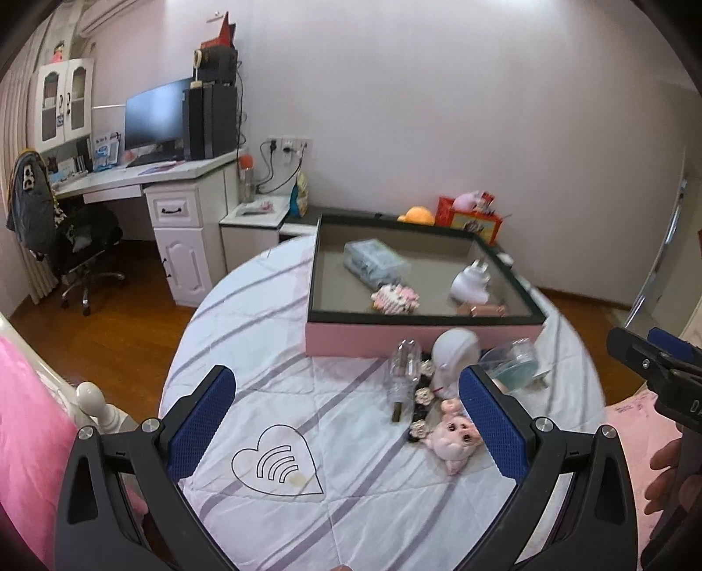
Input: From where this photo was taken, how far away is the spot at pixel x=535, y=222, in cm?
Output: ~142 cm
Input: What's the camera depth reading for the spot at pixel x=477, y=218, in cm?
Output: ~124 cm
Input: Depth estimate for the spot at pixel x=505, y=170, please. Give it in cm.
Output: ~126 cm
